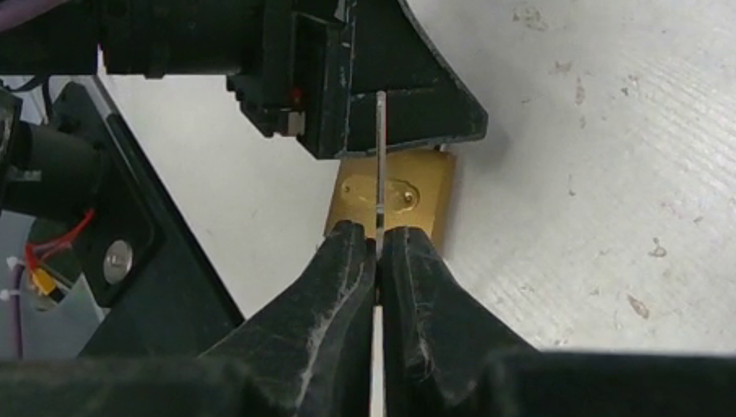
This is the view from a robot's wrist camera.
At what distance from the camera does the spot at pixel (135,206) appear?
A: 19.2 inches B: 39.0 inches
=> A: 19.2 inches
How far is it from the spot at pixel (360,215) over to the spot at pixel (135,206)?
A: 16.4 inches B: 7.7 inches
=> B: 7.7 inches
Of the spot at pixel (126,186) and the spot at pixel (630,56), which one is farther from the camera?
A: the spot at pixel (126,186) B: the spot at pixel (630,56)
=> A: the spot at pixel (126,186)
